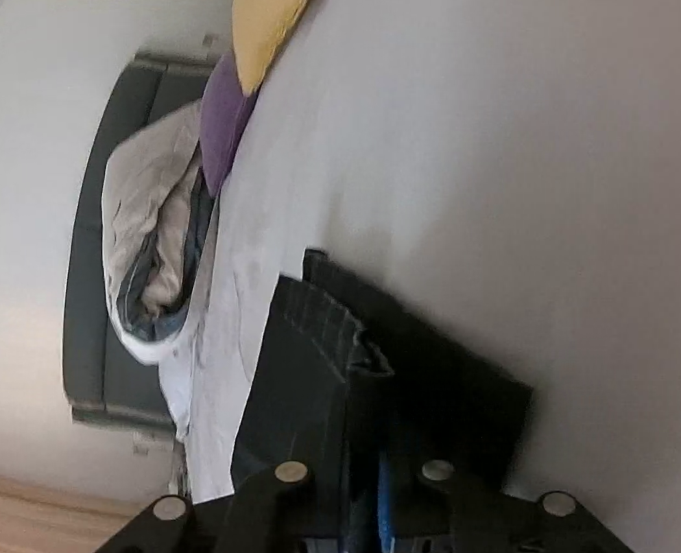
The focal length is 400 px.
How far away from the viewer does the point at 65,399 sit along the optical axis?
5.789 ft

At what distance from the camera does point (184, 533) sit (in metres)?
0.062

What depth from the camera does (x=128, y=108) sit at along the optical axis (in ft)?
5.629

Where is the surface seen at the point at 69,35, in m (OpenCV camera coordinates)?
(-1.573, -1.370, 1.597)

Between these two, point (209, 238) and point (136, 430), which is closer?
point (209, 238)

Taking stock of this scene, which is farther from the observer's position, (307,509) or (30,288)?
(30,288)

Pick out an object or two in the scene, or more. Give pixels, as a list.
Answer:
- sheet (552, 132)

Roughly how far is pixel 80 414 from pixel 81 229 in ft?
3.205

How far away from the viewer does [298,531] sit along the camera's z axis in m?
0.067

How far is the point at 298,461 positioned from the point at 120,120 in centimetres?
213.5

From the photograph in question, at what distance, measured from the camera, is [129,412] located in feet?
6.023

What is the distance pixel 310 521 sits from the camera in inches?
2.76

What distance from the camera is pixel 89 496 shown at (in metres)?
1.777

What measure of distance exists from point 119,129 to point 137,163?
32.57 inches

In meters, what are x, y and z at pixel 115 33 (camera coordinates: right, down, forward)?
(-1.295, -1.372, 1.707)

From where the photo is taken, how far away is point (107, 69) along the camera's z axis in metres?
1.721

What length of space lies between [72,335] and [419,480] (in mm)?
2184

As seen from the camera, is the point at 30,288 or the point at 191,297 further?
the point at 30,288
